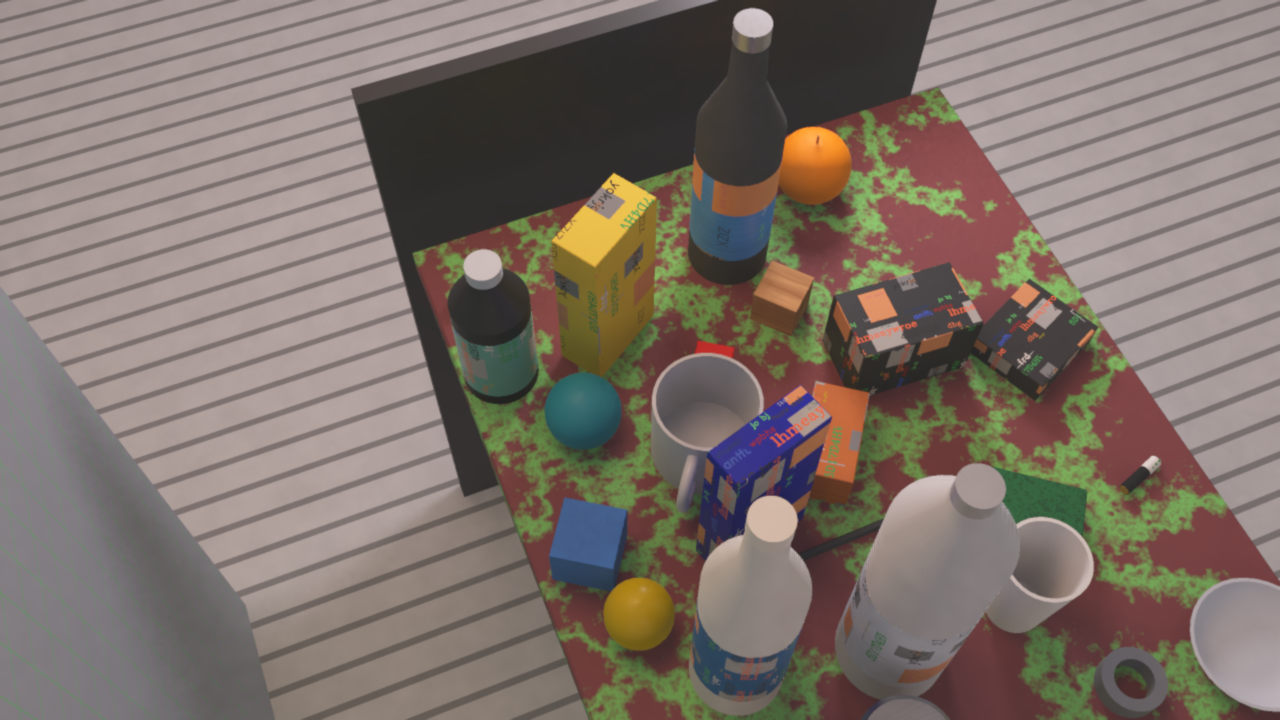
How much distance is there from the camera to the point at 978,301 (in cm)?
119.8

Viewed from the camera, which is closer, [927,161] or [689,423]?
[689,423]

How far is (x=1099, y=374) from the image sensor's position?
115.9cm

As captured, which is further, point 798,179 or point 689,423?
point 798,179

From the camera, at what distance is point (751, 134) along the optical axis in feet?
3.39

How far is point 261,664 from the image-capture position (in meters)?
1.70

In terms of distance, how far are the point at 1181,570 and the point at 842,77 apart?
0.60 m

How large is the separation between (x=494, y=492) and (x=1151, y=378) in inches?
39.52

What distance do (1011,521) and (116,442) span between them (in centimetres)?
90.7

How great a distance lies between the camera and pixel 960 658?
1024 millimetres

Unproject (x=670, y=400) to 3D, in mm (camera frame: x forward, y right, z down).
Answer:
(1112, 27, 35)

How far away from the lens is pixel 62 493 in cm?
103.4

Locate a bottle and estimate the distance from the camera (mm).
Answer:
(927, 581), 804 mm

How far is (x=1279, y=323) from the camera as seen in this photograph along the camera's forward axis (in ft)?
6.50

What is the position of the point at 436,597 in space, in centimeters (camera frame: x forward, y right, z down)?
(174.7, -28.0, 32.6)

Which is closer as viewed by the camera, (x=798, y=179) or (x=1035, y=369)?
(x=1035, y=369)

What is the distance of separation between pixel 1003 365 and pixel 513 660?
848mm

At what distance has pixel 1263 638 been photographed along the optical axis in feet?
3.38
